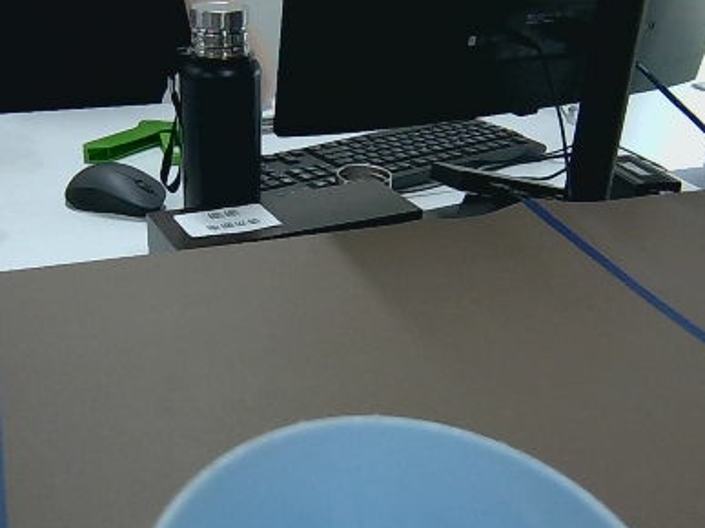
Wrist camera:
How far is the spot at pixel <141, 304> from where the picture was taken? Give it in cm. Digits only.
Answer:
46.0
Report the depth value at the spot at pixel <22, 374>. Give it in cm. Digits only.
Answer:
39.4
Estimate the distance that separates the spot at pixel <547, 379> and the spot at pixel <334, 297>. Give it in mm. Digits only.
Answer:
128
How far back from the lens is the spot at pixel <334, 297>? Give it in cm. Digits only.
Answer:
47.7
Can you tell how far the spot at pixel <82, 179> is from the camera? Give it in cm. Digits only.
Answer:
80.4
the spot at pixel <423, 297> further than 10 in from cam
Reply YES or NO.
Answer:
YES
